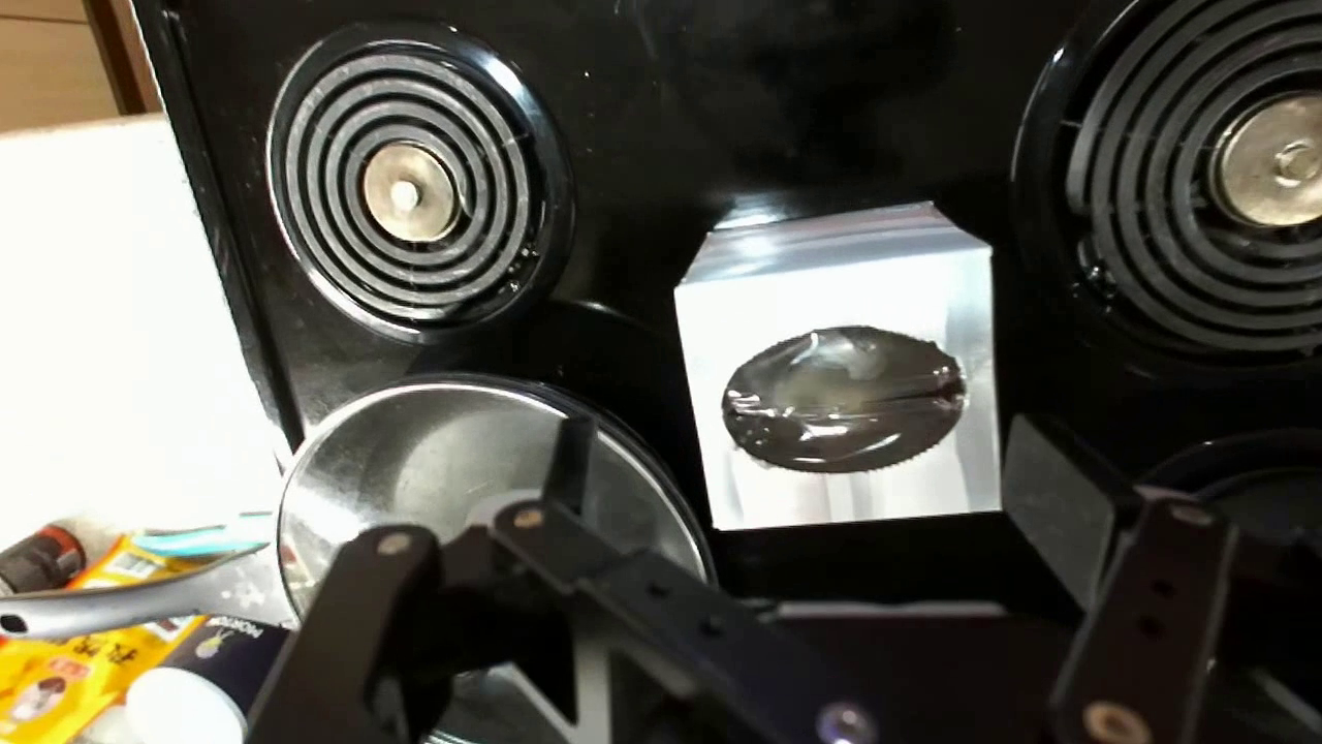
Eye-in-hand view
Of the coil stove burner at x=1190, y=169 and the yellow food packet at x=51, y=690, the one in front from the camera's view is the coil stove burner.
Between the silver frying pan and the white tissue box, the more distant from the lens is the silver frying pan.
